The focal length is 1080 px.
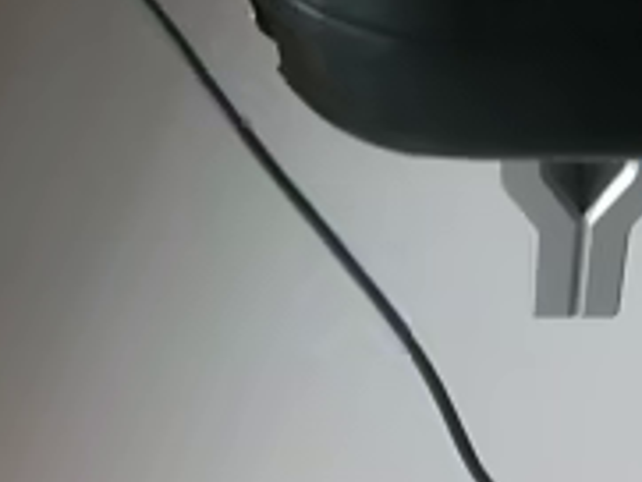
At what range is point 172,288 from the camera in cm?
158.0

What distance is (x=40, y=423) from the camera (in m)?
1.600

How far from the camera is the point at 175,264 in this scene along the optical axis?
63.01 inches

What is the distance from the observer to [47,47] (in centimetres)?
209.2

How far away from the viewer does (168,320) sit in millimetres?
1552

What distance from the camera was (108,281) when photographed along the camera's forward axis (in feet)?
5.464

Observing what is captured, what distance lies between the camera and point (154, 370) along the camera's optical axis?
1522mm

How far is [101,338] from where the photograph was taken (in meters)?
1.618

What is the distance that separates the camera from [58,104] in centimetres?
198.1

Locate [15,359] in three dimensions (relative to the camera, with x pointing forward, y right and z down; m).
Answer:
(1.704, -0.447, 0.177)
